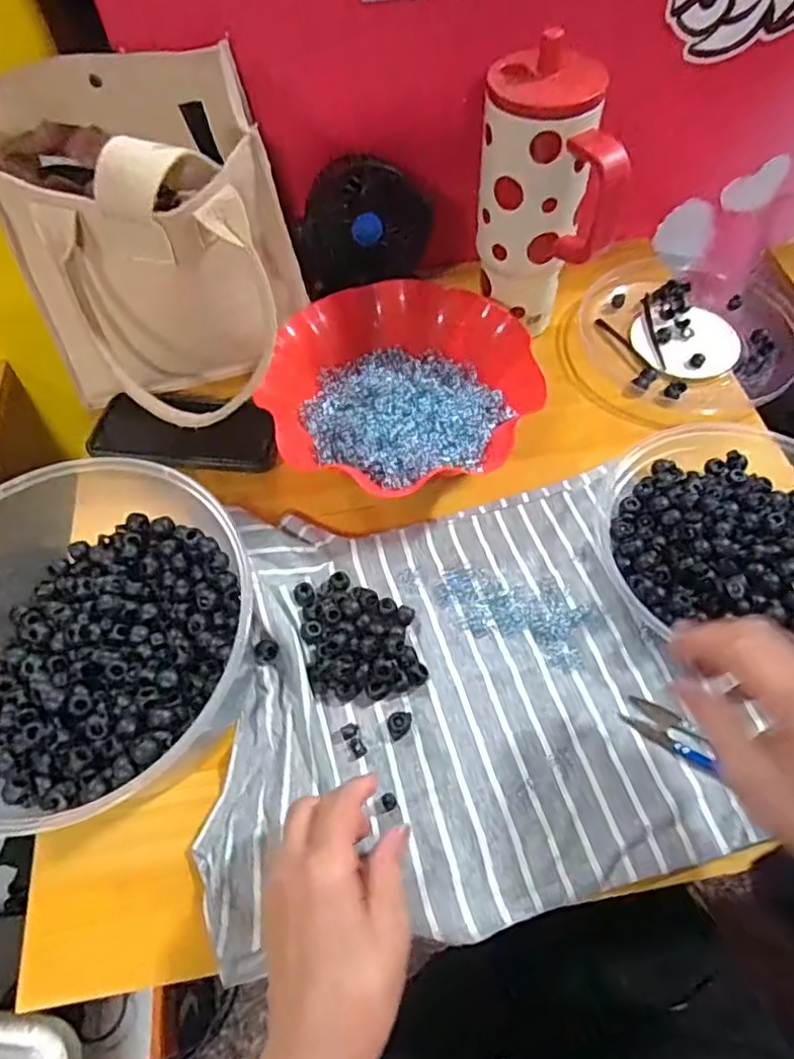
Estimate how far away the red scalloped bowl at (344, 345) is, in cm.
54.4
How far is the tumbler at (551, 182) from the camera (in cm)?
52.3
